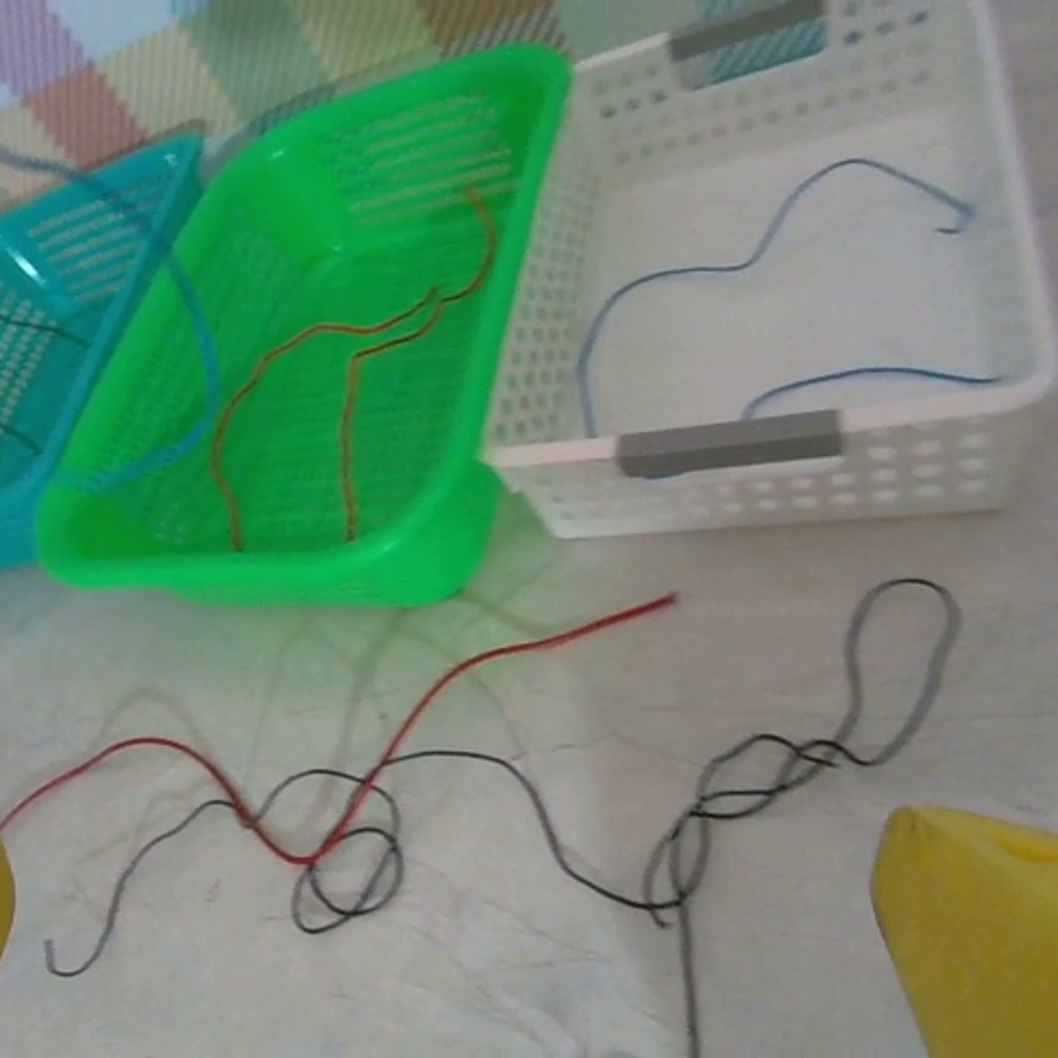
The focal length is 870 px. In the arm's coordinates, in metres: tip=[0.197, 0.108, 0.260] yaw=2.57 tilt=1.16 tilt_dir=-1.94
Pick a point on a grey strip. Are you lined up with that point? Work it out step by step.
Grey strip: at (783, 439)
Where the gripper would land if it went straight down: below the image
Offset right in the image ≈ 0.060 m
Offset up in the image ≈ 0.182 m
Image right, in the arm's axes = (cos(yaw), sin(yaw)) = (cos(2.57), sin(2.57)) = (-0.841, 0.541)
Image up, in the arm's axes = (-sin(yaw), cos(yaw)) = (-0.541, -0.841)
Move = offset right × image right + offset up × image up = 0.060 × (-0.841, 0.541) + 0.182 × (-0.541, -0.841) = (-0.149, -0.121) m
New position = tip + move = (0.197, 0.108) + (-0.149, -0.121) = (0.048, -0.013) m
Length of the move = √((-0.149)² + (-0.121)²) = 0.192 m
Lined up (within 0.02 m)? 0.192 ≥ 0.02, so no
